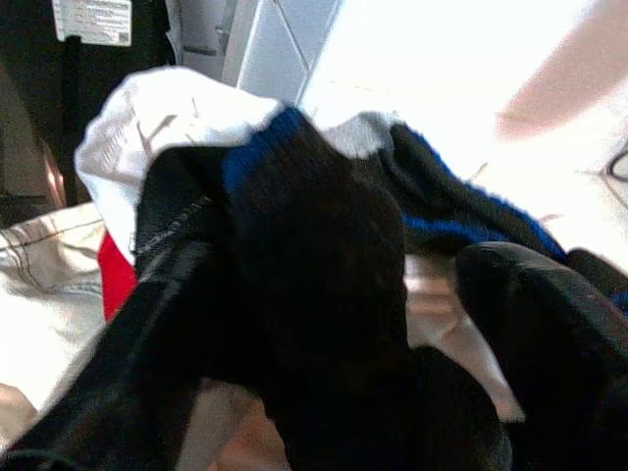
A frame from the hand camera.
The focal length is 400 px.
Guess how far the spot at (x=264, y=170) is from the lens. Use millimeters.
Depth: 86 mm.

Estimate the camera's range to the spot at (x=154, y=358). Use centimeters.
About 6.1 cm from the camera.

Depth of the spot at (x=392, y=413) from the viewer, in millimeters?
Estimated at 83 mm.

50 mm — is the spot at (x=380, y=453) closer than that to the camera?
No.

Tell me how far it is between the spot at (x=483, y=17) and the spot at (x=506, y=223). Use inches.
Looks like 7.8 in.

